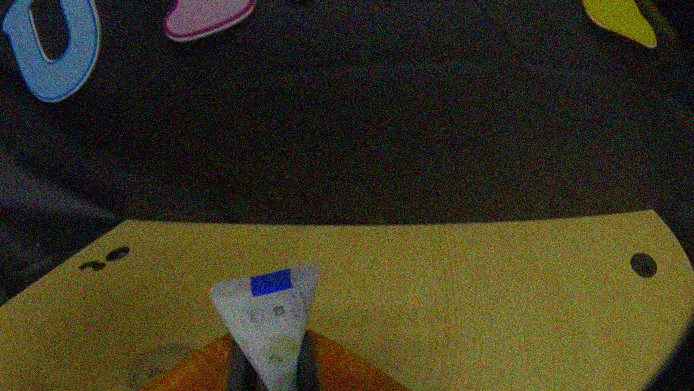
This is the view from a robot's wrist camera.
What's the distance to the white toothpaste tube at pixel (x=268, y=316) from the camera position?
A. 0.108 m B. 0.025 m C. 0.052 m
A
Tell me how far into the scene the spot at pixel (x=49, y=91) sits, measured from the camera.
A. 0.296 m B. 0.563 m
A
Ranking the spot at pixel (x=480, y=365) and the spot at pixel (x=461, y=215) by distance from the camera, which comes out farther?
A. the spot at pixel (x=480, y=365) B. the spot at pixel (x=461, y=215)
B
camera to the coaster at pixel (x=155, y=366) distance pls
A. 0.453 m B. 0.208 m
B
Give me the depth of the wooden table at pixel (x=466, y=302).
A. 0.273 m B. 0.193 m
A
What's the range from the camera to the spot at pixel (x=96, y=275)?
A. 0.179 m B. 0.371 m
B
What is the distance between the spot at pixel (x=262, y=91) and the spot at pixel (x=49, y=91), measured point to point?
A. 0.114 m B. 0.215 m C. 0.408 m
C
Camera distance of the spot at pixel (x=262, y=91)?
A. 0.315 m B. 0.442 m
A
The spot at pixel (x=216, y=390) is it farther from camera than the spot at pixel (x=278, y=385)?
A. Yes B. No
B
